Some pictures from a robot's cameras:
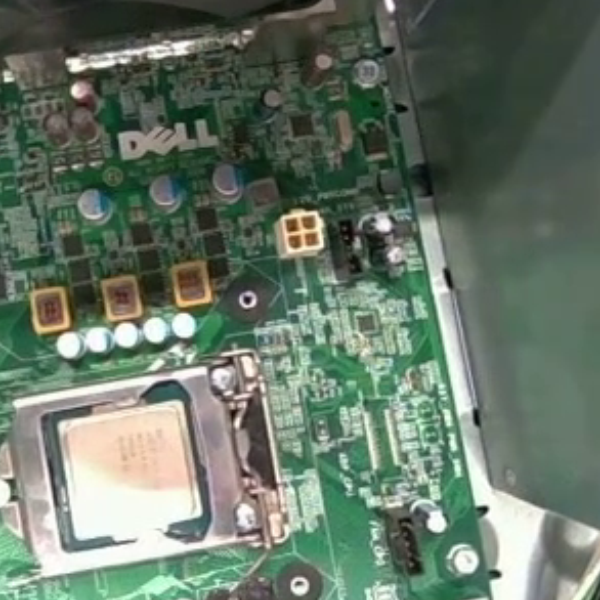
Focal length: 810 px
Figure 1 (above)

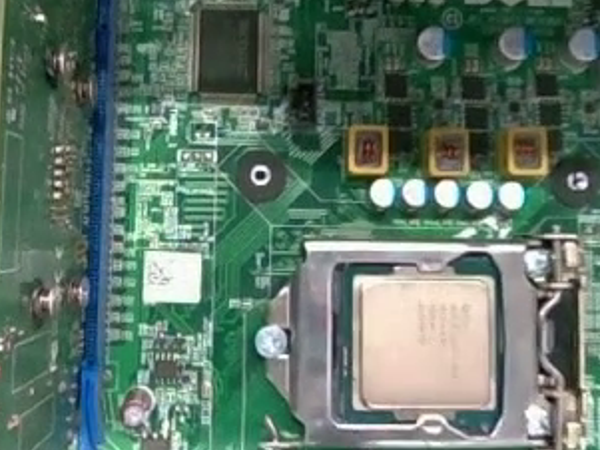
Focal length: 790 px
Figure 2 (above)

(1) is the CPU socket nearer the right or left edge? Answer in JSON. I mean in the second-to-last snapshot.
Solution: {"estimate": "left"}
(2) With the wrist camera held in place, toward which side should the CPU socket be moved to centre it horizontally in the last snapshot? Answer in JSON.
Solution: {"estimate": "left"}
